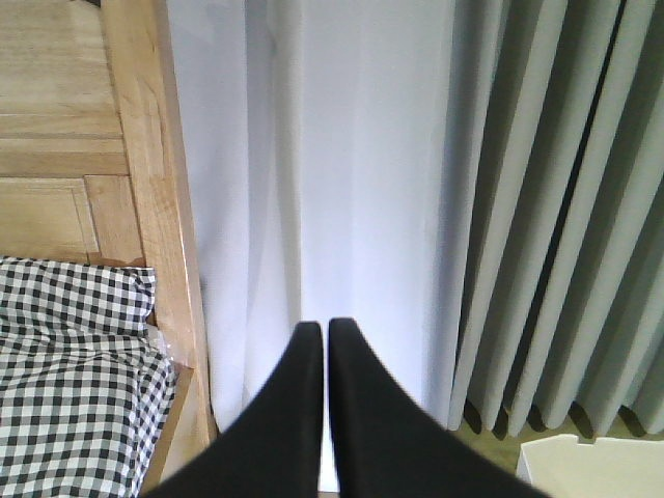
| the spot at column 127, row 171 depth from viewpoint | 0.71 m |
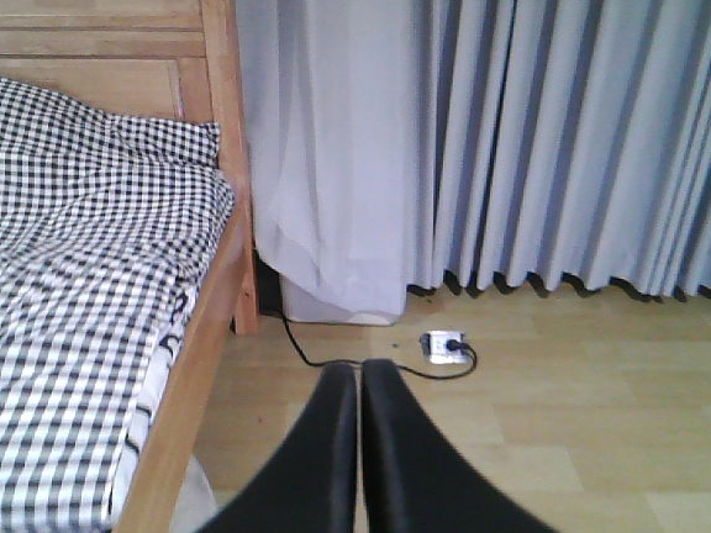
| the spot at column 96, row 189 depth from viewpoint | 1.17 m |
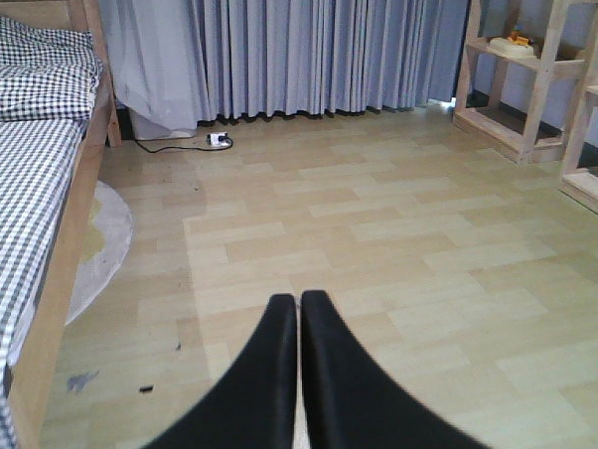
| the spot at column 371, row 212 depth from viewpoint | 2.05 m |
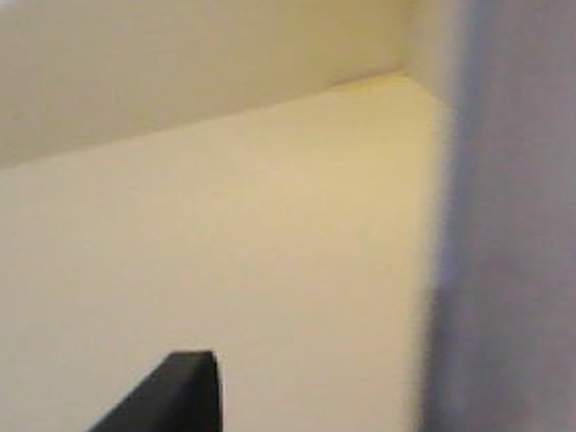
| the spot at column 100, row 9 depth from viewpoint | 0.44 m |
